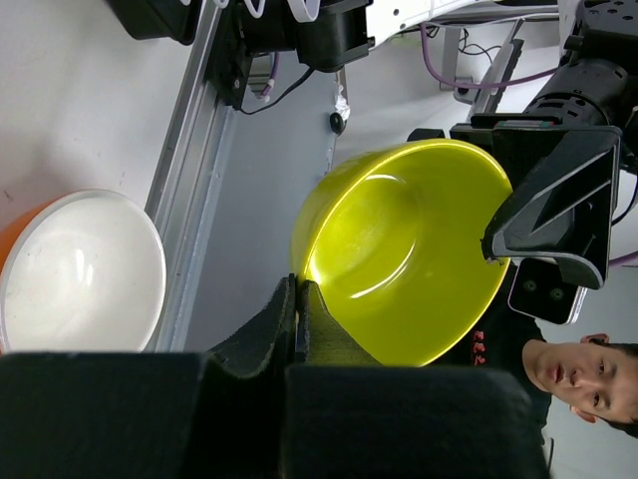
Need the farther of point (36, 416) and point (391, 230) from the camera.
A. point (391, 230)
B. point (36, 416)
A

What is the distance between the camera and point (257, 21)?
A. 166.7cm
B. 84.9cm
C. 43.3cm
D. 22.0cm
C

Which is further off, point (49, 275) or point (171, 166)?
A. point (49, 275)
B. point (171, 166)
B

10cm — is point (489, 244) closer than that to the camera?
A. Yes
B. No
B

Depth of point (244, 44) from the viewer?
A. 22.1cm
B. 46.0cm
B

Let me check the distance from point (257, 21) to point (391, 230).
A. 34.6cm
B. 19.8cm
A

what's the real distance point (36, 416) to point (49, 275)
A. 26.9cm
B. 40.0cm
A

